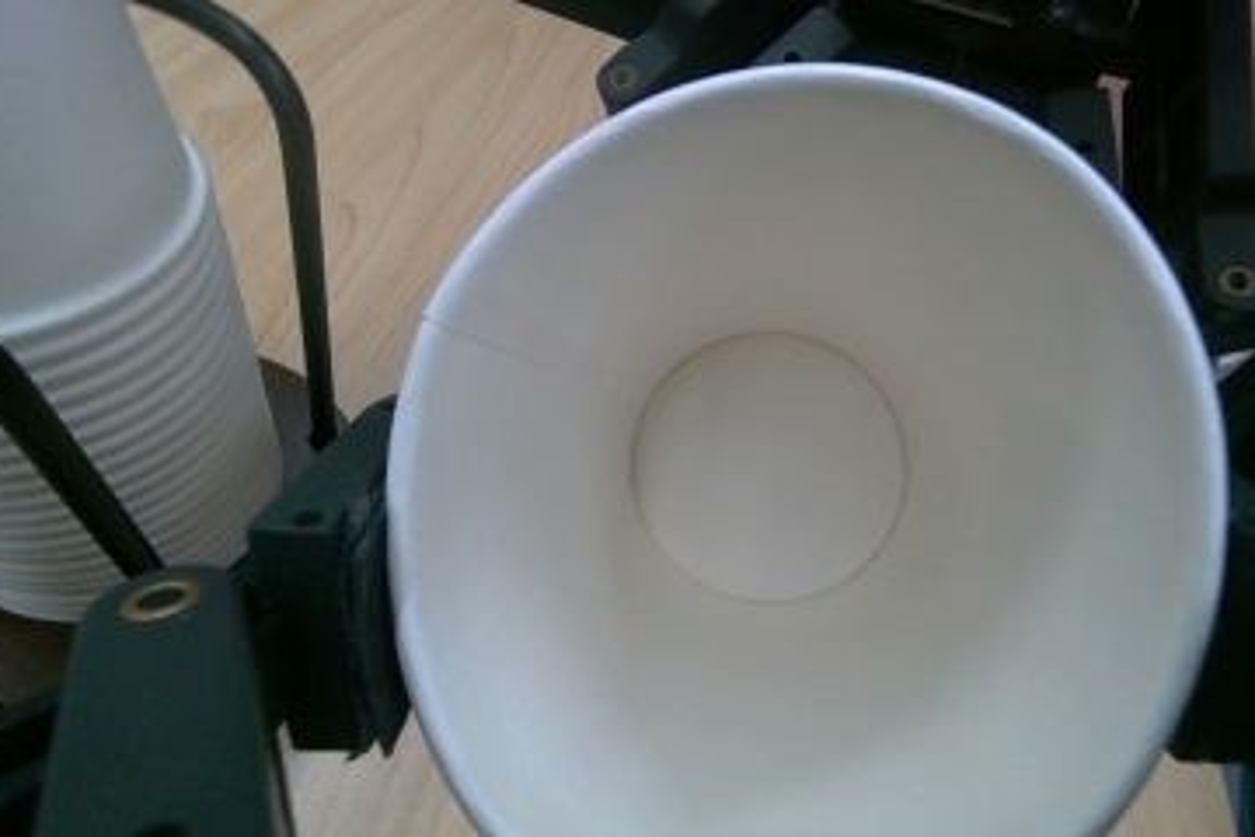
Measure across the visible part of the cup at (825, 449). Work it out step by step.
True span: about 7.0 cm
Edges: (392, 449), (1221, 449)
Span in the image = 1221 - 392 = 829 px
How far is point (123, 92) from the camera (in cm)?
11.6
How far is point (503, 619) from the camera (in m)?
0.078
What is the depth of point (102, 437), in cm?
13.7
